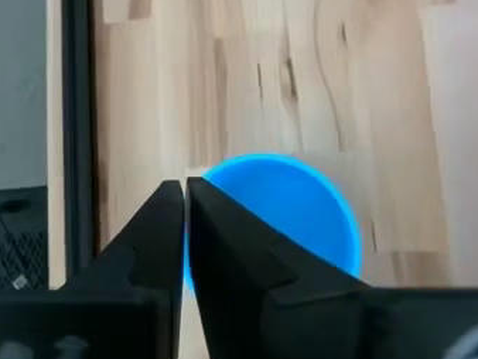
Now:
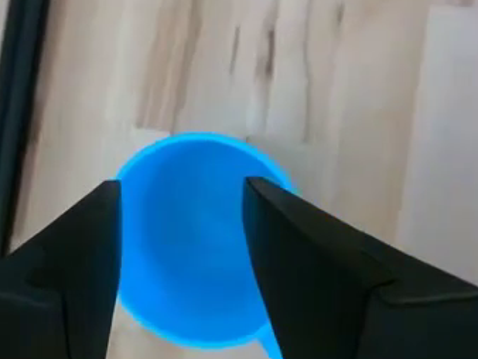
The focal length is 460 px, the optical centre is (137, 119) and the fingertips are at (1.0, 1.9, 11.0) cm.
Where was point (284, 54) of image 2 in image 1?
[304, 77]
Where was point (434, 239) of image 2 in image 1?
out of view
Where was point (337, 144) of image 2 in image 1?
[370, 146]
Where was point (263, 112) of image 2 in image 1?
[297, 130]
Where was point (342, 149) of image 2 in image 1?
[376, 148]
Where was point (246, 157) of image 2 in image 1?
[294, 170]
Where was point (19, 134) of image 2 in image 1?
[92, 195]
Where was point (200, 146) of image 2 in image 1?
[251, 165]
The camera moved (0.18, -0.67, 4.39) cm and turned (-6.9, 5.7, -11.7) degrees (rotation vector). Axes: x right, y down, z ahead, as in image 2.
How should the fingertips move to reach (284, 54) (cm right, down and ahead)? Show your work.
Same point in image 1: (304, 77)
Lens distortion: small
Corrected for the turn = (304, 77) rotated by (6.9, -5.7, 11.7) degrees = (266, 53)
Shift in x = 266 − 284 = -18 px
Pixels from centre = 266 − 137 = 129 px
Depth = (focal length × move right − pixels from centre × move ahead) ÷ shift = (460 × 0.18 − 129 × 4.39) ÷ (-18) = (82.8 − 566.31) ÷ (-18) = -483.51 ÷ (-18) = 26.9 cm
Right of the camera = (x − centre x) × depth ÷ focal length = (284 − 137) × 26.9 ÷ 460 = 8.6 cm
Down from the camera = (y − centre y) × depth ÷ focal length = (54 − 119) × 26.9 ÷ 460 = -3.8 cm
Offset = (right, down, depth) − fingertips = (8.6, -3.8, 26.9) − (1.0, 1.9, 11.0) = (7.6, -5.7, 15.9) cm
Between the fingers? no
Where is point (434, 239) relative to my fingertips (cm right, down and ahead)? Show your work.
Same point in image 1: out of view, so can't triangulate
Depth by eye ≈ 24.1 cm
Right of the camera ≈ 15.8 cm
Down from the camera ≈ 6.4 cm
Offset = (right, down, depth) − fingertips = (15.8, 6.4, 24.1) − (1.0, 1.9, 11.0) = (14.8, 4.5, 13.1) cm
Between the fingers? no
